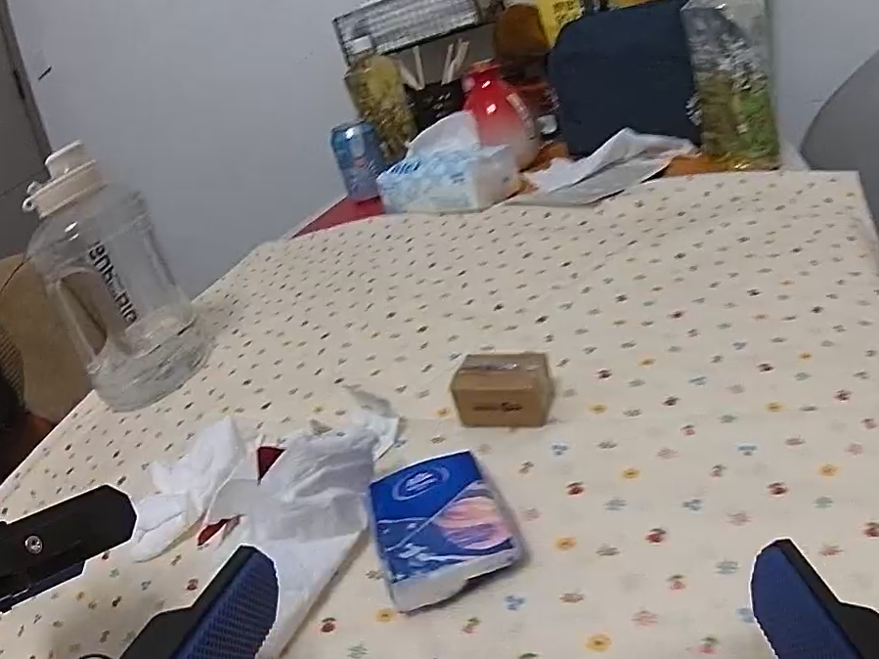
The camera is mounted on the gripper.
In standard pixel coordinates, does the blue pack have a smaller x-coordinate than the tissues?
no
Suppose the blue pack gets towed away from the tissues. Which side of the blue pack is at the back, right or left?
left
